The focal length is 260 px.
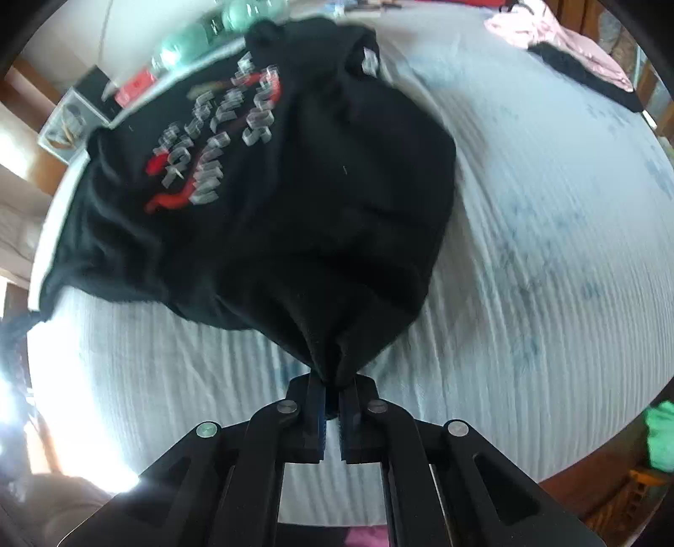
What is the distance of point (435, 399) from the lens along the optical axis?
112 mm

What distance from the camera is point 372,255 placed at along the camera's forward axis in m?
0.129

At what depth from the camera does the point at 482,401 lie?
0.106 meters

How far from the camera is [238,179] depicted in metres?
0.168

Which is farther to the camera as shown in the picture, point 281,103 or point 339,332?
point 281,103

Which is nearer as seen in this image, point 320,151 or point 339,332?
point 339,332

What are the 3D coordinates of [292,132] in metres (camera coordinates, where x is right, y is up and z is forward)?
(-0.030, 0.115, 0.168)

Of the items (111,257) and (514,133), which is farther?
(111,257)

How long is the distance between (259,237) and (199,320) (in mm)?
66

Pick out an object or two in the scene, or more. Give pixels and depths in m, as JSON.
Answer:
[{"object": "black printed T-shirt", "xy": [274, 189], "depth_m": 0.158}]

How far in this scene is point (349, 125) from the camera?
15.5cm

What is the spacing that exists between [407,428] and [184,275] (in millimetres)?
156

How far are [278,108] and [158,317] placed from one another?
7.62 inches

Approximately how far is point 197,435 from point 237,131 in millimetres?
225

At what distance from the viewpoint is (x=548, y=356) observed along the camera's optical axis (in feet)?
0.332

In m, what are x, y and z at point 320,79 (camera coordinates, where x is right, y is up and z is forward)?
(-0.011, 0.188, 0.179)

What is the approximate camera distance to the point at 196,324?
152 millimetres

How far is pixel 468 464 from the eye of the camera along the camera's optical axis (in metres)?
0.050
